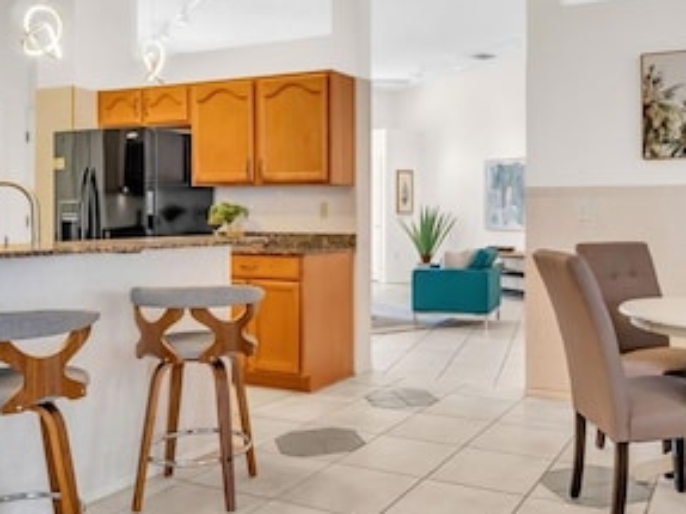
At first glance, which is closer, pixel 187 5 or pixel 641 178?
pixel 641 178

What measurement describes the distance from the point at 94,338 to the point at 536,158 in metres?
2.73

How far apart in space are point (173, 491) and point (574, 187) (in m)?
2.79

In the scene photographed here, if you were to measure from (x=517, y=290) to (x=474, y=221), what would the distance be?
1.27 m

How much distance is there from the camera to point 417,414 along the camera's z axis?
4.02 meters

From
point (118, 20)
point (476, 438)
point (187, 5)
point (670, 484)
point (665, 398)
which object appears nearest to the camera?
point (665, 398)

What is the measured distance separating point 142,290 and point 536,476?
1825 mm

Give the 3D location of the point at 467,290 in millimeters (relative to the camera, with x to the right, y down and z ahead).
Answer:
(1304, 338, 7107)

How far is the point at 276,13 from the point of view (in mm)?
7367

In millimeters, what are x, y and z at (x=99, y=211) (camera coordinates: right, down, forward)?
(-1500, -293, 4616)

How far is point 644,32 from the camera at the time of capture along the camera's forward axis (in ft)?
12.9

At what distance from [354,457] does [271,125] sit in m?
2.61

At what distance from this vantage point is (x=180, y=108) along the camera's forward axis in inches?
216

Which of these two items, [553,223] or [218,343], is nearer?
[218,343]

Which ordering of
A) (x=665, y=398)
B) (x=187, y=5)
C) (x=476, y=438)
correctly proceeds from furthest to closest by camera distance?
(x=187, y=5) > (x=476, y=438) > (x=665, y=398)

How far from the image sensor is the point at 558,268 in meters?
2.48

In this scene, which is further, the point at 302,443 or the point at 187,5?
the point at 187,5

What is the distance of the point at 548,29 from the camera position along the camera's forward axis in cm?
417

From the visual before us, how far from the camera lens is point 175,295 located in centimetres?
279

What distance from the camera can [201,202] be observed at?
209 inches

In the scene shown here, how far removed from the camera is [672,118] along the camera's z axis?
12.7 feet

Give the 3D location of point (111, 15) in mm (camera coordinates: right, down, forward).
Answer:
(-1785, -1907, 5717)

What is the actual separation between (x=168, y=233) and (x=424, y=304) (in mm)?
3286
